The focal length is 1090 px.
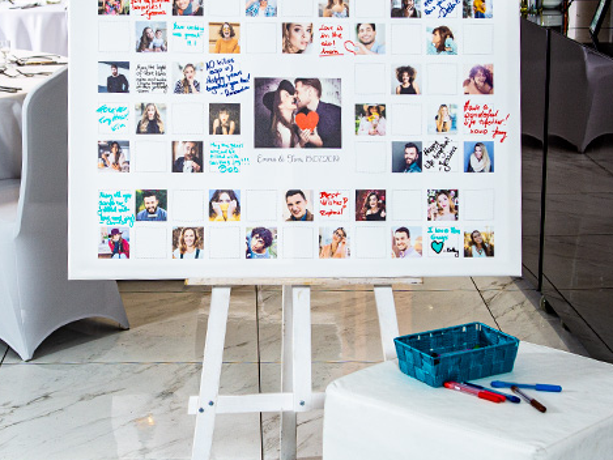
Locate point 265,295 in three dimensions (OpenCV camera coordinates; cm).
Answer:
(-14, 23, 388)

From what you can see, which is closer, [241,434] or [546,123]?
[241,434]

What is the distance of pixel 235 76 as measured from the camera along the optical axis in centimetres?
211

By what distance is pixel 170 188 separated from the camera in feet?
6.96

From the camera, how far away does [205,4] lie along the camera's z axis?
6.91 feet

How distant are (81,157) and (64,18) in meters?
3.61

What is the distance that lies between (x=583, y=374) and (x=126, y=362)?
5.44 feet

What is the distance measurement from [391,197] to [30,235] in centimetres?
148

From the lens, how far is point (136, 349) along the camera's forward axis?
337 cm

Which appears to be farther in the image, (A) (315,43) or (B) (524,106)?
(B) (524,106)

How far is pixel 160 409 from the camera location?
2946 mm

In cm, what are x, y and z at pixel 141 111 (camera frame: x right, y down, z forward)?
(-32, -23, 211)

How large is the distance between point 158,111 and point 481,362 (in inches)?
30.5

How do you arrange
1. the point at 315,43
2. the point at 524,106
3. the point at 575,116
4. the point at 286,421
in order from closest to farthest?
the point at 315,43 → the point at 286,421 → the point at 575,116 → the point at 524,106

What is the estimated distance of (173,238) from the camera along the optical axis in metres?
2.13

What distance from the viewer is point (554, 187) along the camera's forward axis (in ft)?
11.6

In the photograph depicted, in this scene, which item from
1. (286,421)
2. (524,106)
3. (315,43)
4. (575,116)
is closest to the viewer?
(315,43)

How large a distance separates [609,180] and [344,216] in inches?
43.4

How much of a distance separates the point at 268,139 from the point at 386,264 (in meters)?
0.34

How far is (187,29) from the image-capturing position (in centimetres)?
211

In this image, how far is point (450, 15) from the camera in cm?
214

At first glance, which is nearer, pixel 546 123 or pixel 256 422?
pixel 256 422

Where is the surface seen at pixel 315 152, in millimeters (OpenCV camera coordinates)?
(18, -152, 2126)
